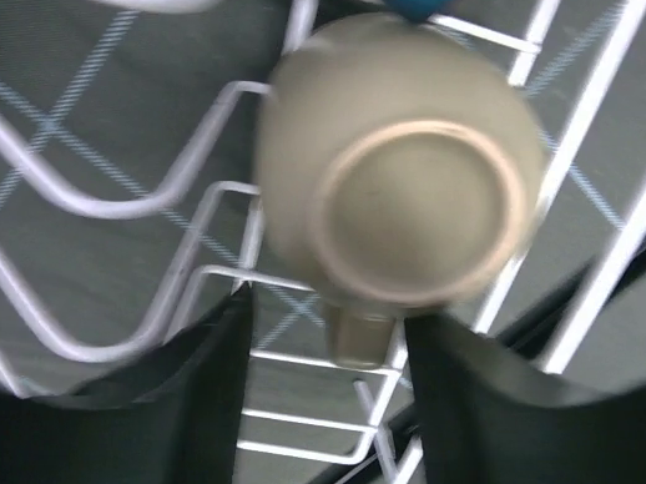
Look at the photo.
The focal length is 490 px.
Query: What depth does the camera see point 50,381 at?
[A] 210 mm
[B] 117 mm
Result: A
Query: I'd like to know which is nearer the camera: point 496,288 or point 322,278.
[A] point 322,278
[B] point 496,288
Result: A
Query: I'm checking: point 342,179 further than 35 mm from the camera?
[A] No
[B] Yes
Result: B
